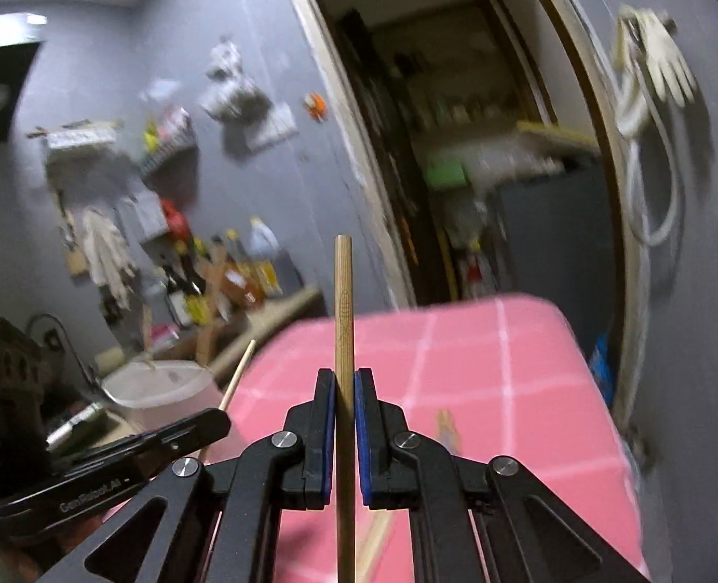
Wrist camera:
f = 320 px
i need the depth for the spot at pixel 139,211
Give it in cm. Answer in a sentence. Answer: Along the camera's viewing axis, the spot at pixel 139,211 is 85.4 centimeters out.
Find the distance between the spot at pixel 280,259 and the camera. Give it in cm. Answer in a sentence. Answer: The spot at pixel 280,259 appears at a camera distance of 88.1 centimeters.
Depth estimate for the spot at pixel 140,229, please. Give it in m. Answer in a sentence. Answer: Measured from the camera, the spot at pixel 140,229 is 0.875 meters away.
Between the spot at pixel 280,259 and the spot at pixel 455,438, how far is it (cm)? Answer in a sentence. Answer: Going straight from the spot at pixel 455,438 to the spot at pixel 280,259 covers 73.0 centimeters.
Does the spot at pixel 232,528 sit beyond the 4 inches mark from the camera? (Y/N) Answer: N.
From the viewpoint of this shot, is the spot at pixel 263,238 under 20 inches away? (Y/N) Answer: N.
